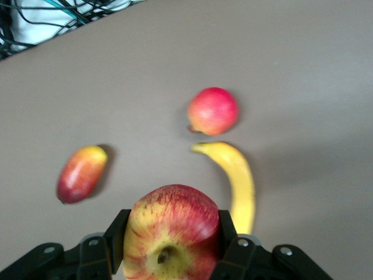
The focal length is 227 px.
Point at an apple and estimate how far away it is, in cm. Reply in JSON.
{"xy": [170, 230], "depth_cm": 13.0}
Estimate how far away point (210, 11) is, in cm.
40.0
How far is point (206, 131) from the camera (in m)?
0.350
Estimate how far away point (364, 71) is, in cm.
36.5
